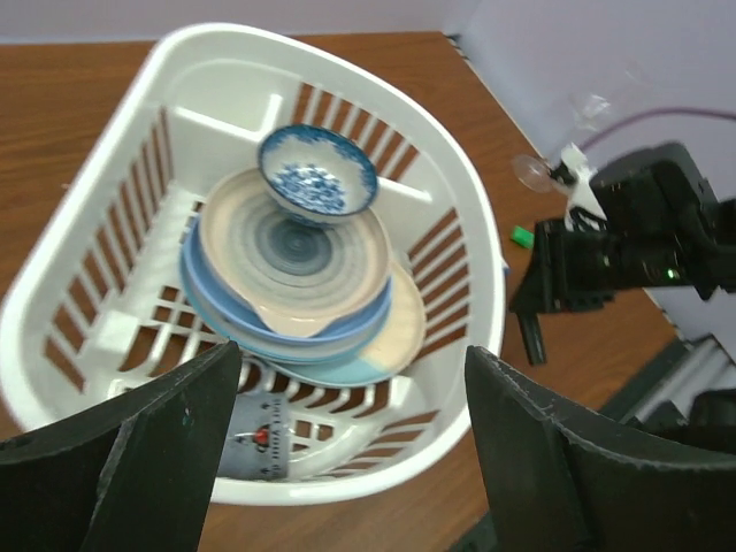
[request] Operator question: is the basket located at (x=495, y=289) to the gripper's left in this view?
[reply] No.
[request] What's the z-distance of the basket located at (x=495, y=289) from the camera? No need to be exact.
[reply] 0.39 m.
